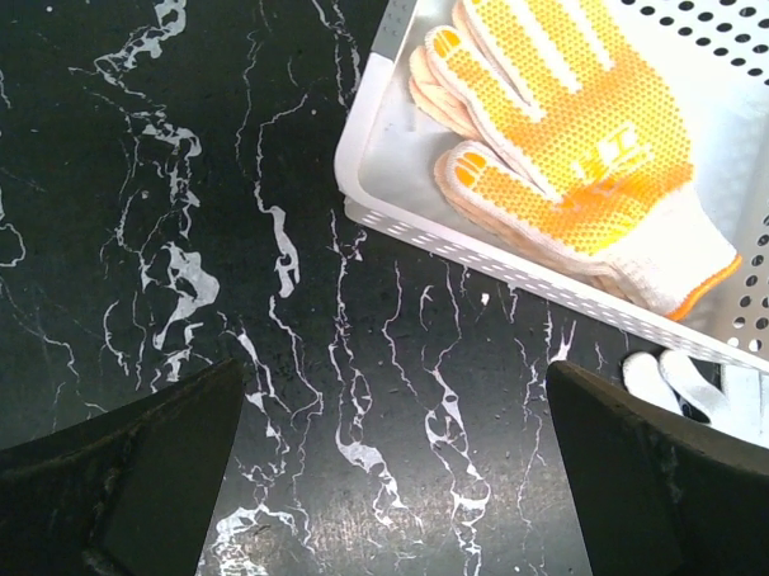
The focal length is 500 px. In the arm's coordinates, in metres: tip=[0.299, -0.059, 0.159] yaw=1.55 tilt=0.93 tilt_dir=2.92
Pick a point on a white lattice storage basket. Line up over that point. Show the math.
White lattice storage basket: at (734, 57)
Where the gripper would land: (333, 348)
Gap right in the image ≈ 0.258 m
Gap up in the image ≈ 0.190 m
Image right, in the arm's axes = (cos(yaw), sin(yaw)) = (cos(1.55), sin(1.55)) = (0.021, 1.000)
Image up, in the arm's axes = (-sin(yaw), cos(yaw)) = (-1.000, 0.021)
Move = gap right × image right + gap up × image up = 0.258 × (0.021, 1.000) + 0.190 × (-1.000, 0.021) = (-0.185, 0.262) m
Target = tip + move = (0.299, -0.059) + (-0.185, 0.262) = (0.114, 0.203) m
Distance to move = √((-0.185)² + 0.262²) = 0.321 m
Lined up before moving (within 0.02 m)? 0.321 ≥ 0.02, so no
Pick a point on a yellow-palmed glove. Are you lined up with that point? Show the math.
Yellow-palmed glove: at (581, 180)
Where the gripper would land: (333, 348)
Gap right in the image ≈ 0.141 m
Gap up in the image ≈ 0.099 m
Image right, in the arm's axes = (cos(yaw), sin(yaw)) = (cos(1.55), sin(1.55)) = (0.021, 1.000)
Image up, in the arm's axes = (-sin(yaw), cos(yaw)) = (-1.000, 0.021)
Move = gap right × image right + gap up × image up = 0.141 × (0.021, 1.000) + 0.099 × (-1.000, 0.021) = (-0.096, 0.143) m
Target = tip + move = (0.299, -0.059) + (-0.096, 0.143) = (0.203, 0.084) m
Distance to move = √((-0.096)² + 0.143²) = 0.172 m
Lined up (within 0.02 m)? 0.172 ≥ 0.02, so no
